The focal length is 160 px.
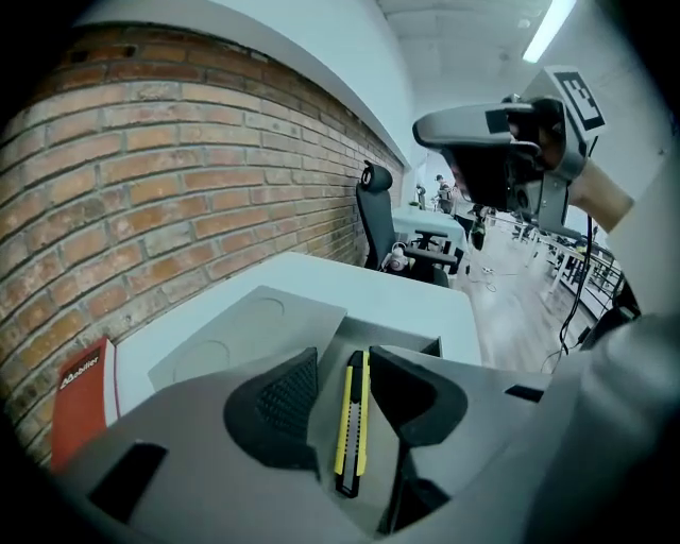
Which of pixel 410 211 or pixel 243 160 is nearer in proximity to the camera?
pixel 243 160

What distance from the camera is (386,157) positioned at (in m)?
1.358

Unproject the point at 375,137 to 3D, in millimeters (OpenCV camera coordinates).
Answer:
(268, -1048, 1032)

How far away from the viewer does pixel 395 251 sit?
106.2 cm

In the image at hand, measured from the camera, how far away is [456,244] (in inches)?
46.48

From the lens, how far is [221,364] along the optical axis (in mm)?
141

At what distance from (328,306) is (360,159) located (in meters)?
1.043

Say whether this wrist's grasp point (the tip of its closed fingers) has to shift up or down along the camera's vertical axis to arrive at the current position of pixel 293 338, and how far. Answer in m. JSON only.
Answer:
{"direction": "down", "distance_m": 0.029}

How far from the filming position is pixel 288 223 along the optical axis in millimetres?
552

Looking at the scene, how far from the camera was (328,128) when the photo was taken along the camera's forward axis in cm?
58.4

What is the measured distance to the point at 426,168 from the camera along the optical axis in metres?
2.595

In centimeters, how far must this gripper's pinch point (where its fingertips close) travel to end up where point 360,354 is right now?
10.3

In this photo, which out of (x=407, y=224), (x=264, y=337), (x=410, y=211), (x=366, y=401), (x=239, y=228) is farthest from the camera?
(x=410, y=211)

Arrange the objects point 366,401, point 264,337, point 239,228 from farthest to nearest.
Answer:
point 239,228 > point 264,337 > point 366,401

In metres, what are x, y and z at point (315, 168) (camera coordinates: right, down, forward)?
(-0.108, -0.424, 0.592)

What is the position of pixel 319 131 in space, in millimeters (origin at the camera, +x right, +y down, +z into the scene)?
(-92, -587, 544)

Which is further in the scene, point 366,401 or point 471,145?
point 366,401

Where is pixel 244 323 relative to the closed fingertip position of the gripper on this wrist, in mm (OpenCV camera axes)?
(-143, 20, 89)

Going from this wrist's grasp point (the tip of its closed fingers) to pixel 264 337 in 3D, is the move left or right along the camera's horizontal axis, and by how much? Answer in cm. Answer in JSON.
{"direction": "left", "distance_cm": 10.5}

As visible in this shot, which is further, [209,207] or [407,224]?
[407,224]

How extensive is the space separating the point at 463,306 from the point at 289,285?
403mm

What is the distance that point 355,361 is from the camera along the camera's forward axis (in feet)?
0.607

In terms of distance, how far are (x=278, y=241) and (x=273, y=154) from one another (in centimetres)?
28.8

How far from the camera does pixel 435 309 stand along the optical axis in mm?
294

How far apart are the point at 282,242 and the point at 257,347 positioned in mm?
440

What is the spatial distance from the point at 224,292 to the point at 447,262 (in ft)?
2.512

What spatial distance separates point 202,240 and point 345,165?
2.557 ft
